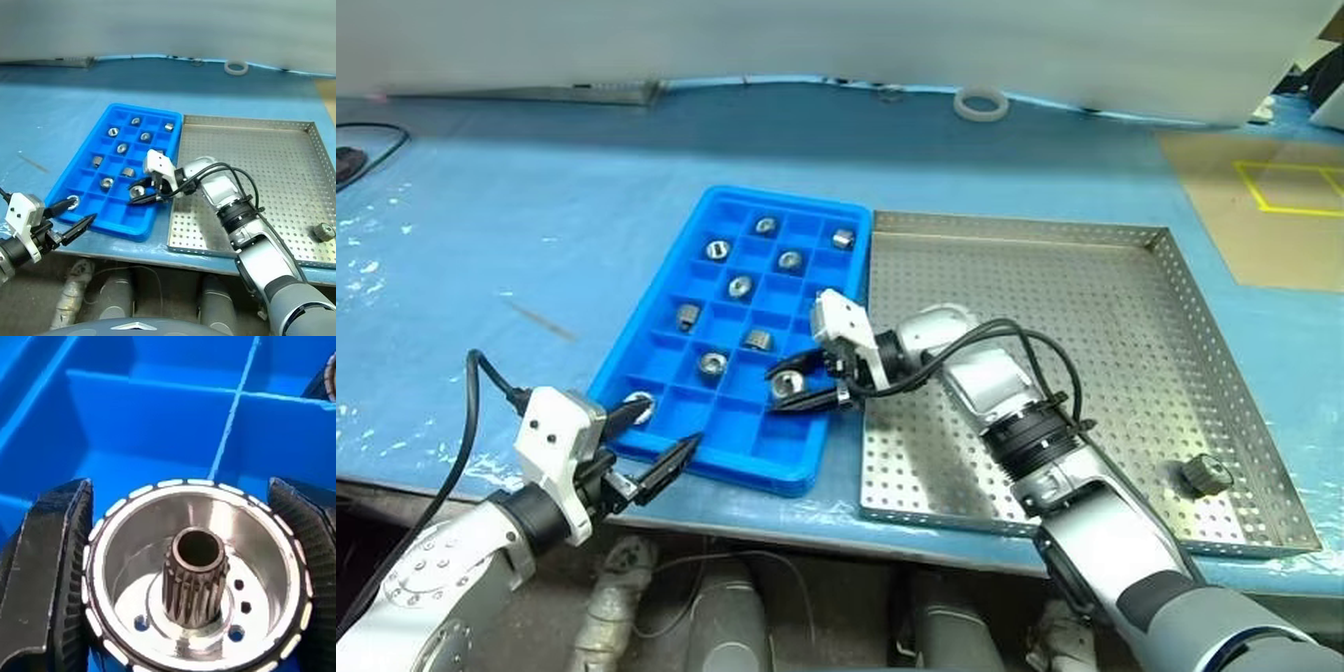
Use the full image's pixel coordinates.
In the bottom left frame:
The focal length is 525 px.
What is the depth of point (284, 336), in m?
0.176
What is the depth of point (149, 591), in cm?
8.4
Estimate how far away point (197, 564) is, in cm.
8.0
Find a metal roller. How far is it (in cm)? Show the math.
Location: (193, 597)
Edges: (83, 602), (311, 602)
Apparent size = 311 - 83 = 228 px
Physical size ≈ 3.3 cm
Distance from the camera = focal length × physical size / apparent size = 525 × 3.3 / 228 = 7.6 cm
